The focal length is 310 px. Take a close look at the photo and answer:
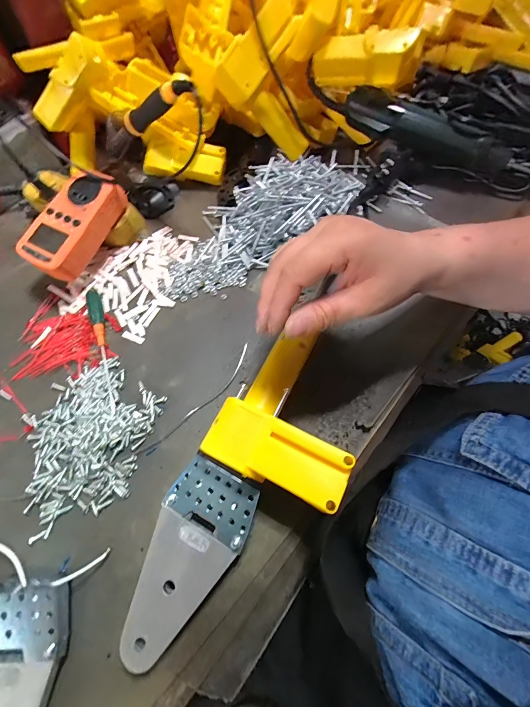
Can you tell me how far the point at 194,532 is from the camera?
235 mm

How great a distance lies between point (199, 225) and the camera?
0.411 meters

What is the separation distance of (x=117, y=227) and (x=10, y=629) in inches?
15.21

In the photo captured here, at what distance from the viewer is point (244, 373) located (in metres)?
0.314

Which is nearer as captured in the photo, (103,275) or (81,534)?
(81,534)

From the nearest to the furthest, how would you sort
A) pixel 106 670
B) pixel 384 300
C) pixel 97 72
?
pixel 384 300
pixel 106 670
pixel 97 72

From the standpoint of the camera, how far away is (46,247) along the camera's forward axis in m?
0.333

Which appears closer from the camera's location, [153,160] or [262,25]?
[262,25]

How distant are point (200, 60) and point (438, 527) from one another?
0.524 m

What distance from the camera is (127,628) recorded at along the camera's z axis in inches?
8.45

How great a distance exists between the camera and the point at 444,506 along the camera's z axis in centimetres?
19.3

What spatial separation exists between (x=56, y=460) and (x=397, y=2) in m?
0.733

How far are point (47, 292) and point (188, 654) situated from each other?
39.4 cm

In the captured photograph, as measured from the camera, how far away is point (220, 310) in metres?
0.350

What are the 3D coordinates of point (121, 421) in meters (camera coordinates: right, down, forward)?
(-0.138, 0.065, 0.293)

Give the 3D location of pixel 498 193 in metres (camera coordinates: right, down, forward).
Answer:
(0.321, -0.220, 0.420)

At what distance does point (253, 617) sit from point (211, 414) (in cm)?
16.2

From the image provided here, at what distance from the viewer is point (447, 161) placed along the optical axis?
0.424 meters

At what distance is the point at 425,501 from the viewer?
0.205m

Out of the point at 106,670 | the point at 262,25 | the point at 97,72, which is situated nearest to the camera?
the point at 106,670

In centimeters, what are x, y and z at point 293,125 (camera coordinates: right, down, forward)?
(3.9, -30.9, 40.8)

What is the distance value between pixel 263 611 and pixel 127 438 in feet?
0.602

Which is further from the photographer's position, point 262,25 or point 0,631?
point 262,25
